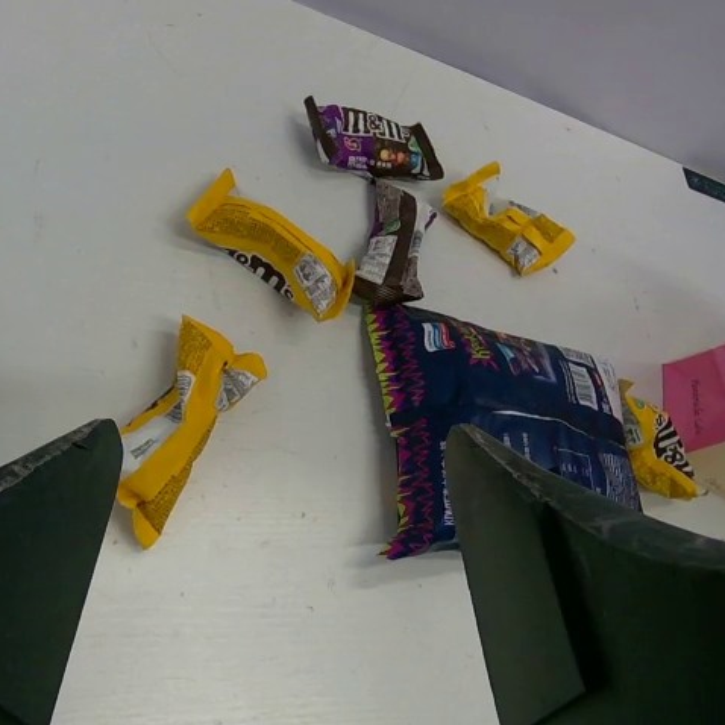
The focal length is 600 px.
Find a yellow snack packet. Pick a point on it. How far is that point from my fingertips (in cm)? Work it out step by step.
Where the fingertips would meet: at (279, 436), depth ~ 14.9 cm
Yellow snack packet: at (530, 241), depth ~ 52.8 cm
Ahead = object depth - fingertip depth = 52.8 - 14.9 = 37.9 cm
Right of the fingertips ~ 20.9 cm
Down from the fingertips ~ -13.1 cm
Total distance = sqrt(ahead**2 + right**2 + down**2) = sqrt(37.9**2 + 20.9**2 + (-13.1)**2) = 45.2 cm
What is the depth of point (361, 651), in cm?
36.3
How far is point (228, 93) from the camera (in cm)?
46.4
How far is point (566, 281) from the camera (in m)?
0.569
